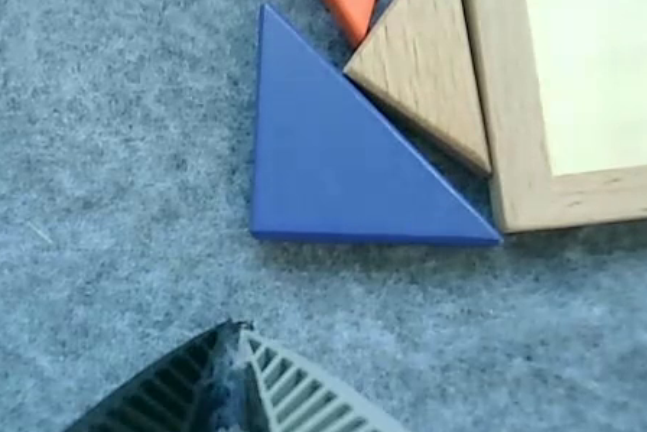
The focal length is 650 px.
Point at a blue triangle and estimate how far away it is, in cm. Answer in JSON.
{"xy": [337, 168], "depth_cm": 12.0}
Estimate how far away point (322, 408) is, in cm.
9.7
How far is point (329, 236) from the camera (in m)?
0.121
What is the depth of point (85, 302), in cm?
13.4
